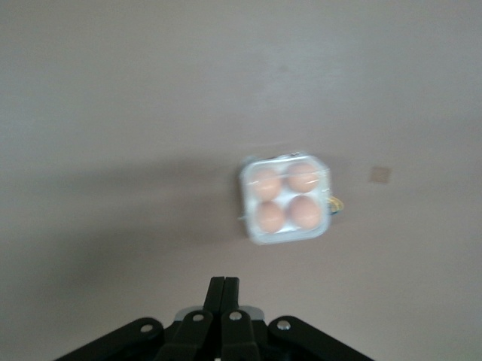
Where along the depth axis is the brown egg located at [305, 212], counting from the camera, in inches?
14.2 in
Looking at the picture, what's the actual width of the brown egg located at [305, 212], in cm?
3.9 cm
